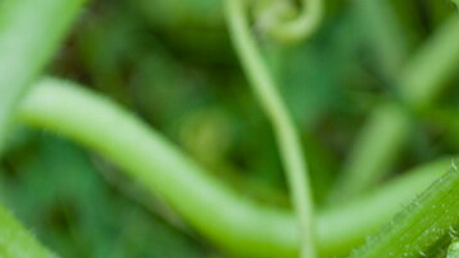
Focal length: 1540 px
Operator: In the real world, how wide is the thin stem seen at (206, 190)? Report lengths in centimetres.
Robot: 1.1
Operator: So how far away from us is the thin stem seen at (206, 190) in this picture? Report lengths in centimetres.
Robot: 33.4
